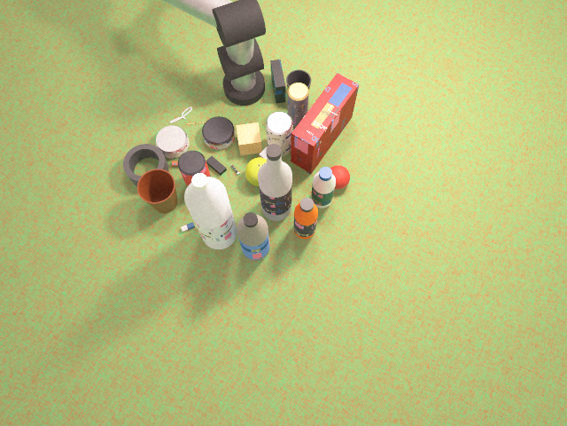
Operator: does the surface at (525, 252) exceed 0.6 meters in distance from the camera
Write 1 for yes and 0 for no.
Robot: 1
Operator: Could you estimate how far the bottle at (211, 211) is from the camera?
Robot: 1.05 meters.
Operator: Please tell me the depth of the can at (218, 132) as seen from the camera.
Robot: 1.34 meters.
Operator: the block at (249, 138) further than 0.8 meters from cam
Write 1 for yes and 0 for no.
Robot: 1
Operator: Guess how far the surface at (486, 155) is from the lens.
Robot: 1.35 meters.
